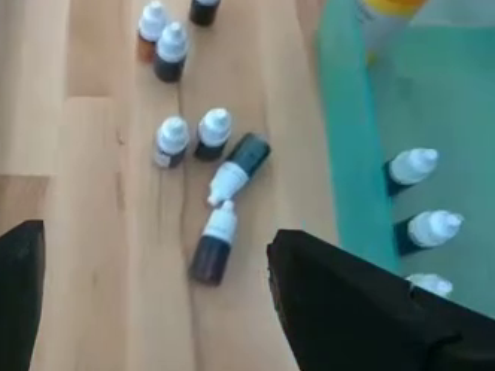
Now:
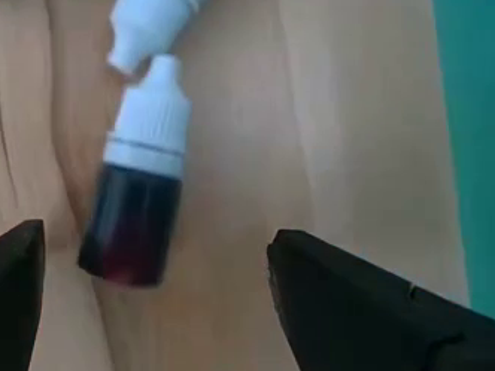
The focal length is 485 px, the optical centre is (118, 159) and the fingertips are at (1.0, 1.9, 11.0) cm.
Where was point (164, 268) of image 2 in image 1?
[222, 279]
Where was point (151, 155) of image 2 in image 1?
[221, 233]
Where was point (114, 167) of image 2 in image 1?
[205, 236]
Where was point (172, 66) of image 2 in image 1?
[231, 204]
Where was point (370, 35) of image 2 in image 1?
[311, 208]
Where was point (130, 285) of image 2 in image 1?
[206, 284]
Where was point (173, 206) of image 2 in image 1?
[227, 255]
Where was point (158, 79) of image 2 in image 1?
[226, 208]
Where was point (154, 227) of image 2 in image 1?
[219, 261]
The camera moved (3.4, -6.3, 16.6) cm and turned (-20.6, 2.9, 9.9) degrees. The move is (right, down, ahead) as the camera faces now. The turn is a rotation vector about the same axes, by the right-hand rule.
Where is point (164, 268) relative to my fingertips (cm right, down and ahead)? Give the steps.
Same point in image 1: (222, 279)
Lens distortion: small
Without the rotation = (222, 279) rotated by (20.6, -2.9, -9.9) degrees = (199, 85)
Shift in y = 85 − 268 = -183 px
Pixels from centre = 85 − 159 = -74 px
Depth = (focal length × move down − pixels from centre × move ahead) / shift = (485 × (-6.3) − (-74) × 16.6) / (-183) = (-3055.5 − (-1228.4)) / (-183) = -1827.1 / (-183) = 10.0 cm
Right of the camera = (x − centre x) × depth / focal length = (164 − 118) × 10.0 / 485 = 0.9 cm
Down from the camera = (y − centre y) × depth / focal length = (268 − 159) × 10.0 / 485 = 2.2 cm
Offset = (right, down, depth) − fingertips = (0.9, 2.2, 10.0) − (1.0, 1.9, 11.0) = (-0.1, 0.3, -1.0) cm
Would the fingertips close on that exact spot? yes
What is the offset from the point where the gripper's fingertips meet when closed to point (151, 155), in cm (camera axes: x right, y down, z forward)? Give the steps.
Same point in image 1: (221, 233)
Lens distortion: small
Without the rotation = (221, 233) rotated by (20.6, -2.9, -9.9) degrees = (193, 40)
Shift in y = 40 − 155 = -115 px
Pixels from centre = 40 − 159 = -119 px
Depth = (focal length × move down − pixels from centre × move ahead) / shift = (485 × (-6.3) − (-119) × 16.6) / (-115) = (-3055.5 − (-1975.4)) / (-115) = -1080.1 / (-115) = 9.4 cm
Right of the camera = (x − centre x) × depth / focal length = (151 − 118) × 9.4 / 485 = 0.6 cm
Down from the camera = (y − centre y) × depth / focal length = (155 − 159) × 9.4 / 485 = -0.1 cm
Offset = (right, down, depth) − fingertips = (0.6, -0.1, 9.4) − (1.0, 1.9, 11.0) = (-0.4, -2.0, -1.6) cm
Would the fingertips close on that exact spot? no
